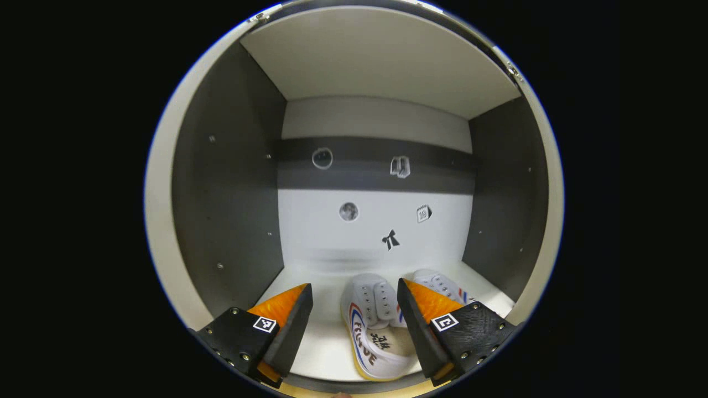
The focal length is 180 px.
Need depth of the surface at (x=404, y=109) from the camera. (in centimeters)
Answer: 33.7 cm.
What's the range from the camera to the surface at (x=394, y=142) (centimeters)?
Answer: 34.1 cm.
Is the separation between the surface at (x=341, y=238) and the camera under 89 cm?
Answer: Yes.
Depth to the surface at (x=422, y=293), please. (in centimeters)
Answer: 11.3 cm.
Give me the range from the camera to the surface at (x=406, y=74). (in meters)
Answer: 0.222 m.
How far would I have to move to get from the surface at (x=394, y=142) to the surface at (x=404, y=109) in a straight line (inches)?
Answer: 4.1 in.
